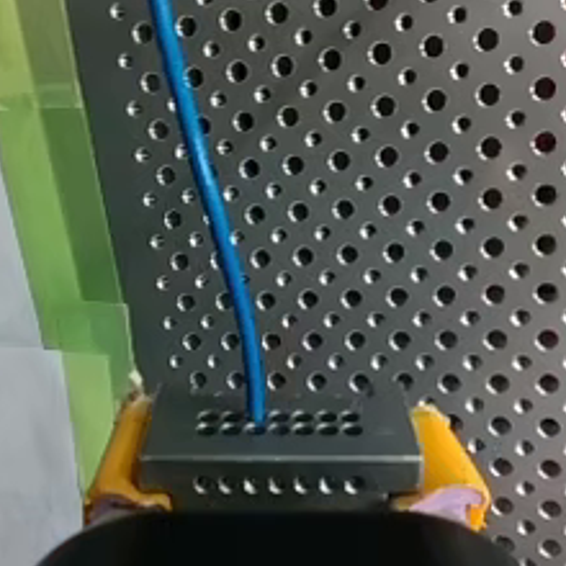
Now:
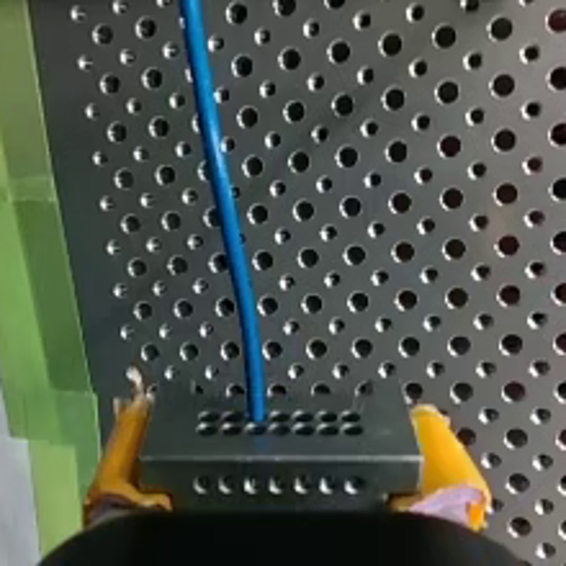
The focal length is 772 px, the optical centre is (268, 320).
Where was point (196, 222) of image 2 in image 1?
[226, 126]
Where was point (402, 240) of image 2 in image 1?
[437, 140]
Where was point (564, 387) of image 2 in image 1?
out of view
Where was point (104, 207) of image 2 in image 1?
[131, 112]
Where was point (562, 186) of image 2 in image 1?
out of view
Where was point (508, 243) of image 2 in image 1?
[546, 140]
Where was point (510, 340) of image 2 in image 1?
[546, 241]
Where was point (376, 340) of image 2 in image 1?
[410, 244]
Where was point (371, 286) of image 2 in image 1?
[405, 189]
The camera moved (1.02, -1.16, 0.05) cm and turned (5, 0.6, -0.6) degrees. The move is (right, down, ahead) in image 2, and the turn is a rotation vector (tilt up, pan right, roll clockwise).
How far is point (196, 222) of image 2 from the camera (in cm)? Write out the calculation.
Match in image 1: (226, 126)
Lens distortion: small
Without the rotation = (226, 126) rotated by (-5, -0.6, 0.6) degrees = (220, 196)
Disparity in y = 196 - 222 = -26 px
Pixels from centre = 196 - 320 = -124 px
Depth = (focal length × move down - pixels from centre × move ahead) / disparity = (772 × (-1.16) - (-124) × 0.05) / (-26) = (-895.52 - (-6.2)) / (-26) = -889.32 / (-26) = 34.2 cm
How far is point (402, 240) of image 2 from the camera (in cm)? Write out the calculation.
Match in image 1: (437, 140)
Lens distortion: small
Without the rotation = (437, 140) rotated by (-5, -0.6, 0.6) degrees = (427, 212)
Disparity in y = 212 - 240 = -28 px
Pixels from centre = 212 - 320 = -108 px
Depth = (focal length × move down - pixels from centre × move ahead) / disparity = (772 × (-1.16) - (-108) × 0.05) / (-28) = (-895.52 - (-5.4)) / (-28) = -890.12 / (-28) = 31.8 cm
